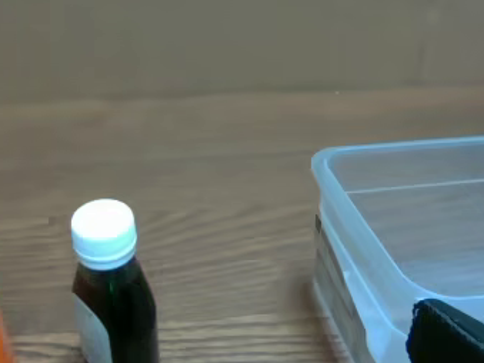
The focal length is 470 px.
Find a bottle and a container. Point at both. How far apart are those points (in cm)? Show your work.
Bottle: pixel (114, 299), depth ≈ 22.0 cm
Container: pixel (447, 210), depth ≈ 32.7 cm
Gap in the image plane ≈ 22.1 cm
Depth gap = 32.7 - 22.0 = 10.7 cm
Total distance = √(gap in the image plane² + depth gap²) = √(22.1² + 10.7²) = 24.6 cm
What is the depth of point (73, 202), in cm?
41.5
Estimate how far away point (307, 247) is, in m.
0.359
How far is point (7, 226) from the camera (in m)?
0.386
